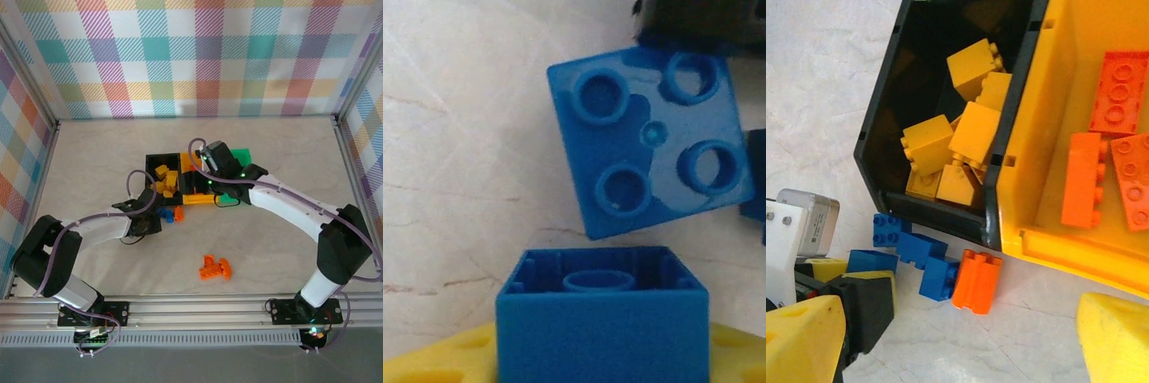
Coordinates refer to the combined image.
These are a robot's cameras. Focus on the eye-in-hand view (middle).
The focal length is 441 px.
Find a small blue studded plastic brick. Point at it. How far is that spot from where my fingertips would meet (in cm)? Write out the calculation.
Where the fingertips would meet: at (599, 342), depth: about 9.3 cm
Small blue studded plastic brick: at (602, 337), depth: about 6.4 cm
Forward = object depth - fingertip depth = 6.4 - 9.3 = -2.9 cm
Right of the fingertips: about 0.0 cm
Down from the fingertips: about -1.2 cm
Total distance = sqrt(forward^2 + right^2 + down^2) = sqrt((-2.9)^2 + 0.0^2 + (-1.2)^2) = 3.1 cm
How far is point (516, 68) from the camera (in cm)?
9.3
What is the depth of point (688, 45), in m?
0.067
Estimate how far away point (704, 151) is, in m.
0.075
